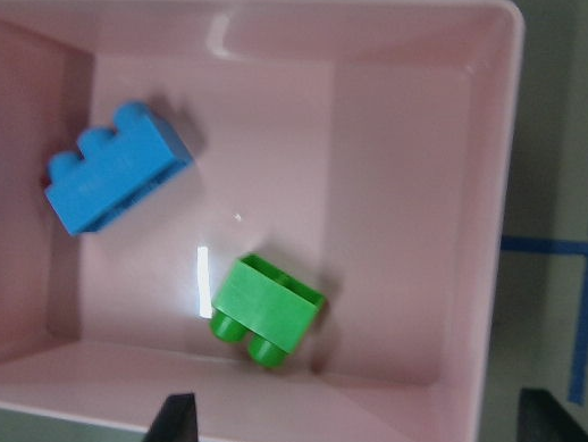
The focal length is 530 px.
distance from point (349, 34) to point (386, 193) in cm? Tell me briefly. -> Straight line: 11.4 cm.
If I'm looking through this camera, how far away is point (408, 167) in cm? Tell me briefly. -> 36.5 cm, roughly.
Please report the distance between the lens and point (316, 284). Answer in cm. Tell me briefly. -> 38.2 cm from the camera.
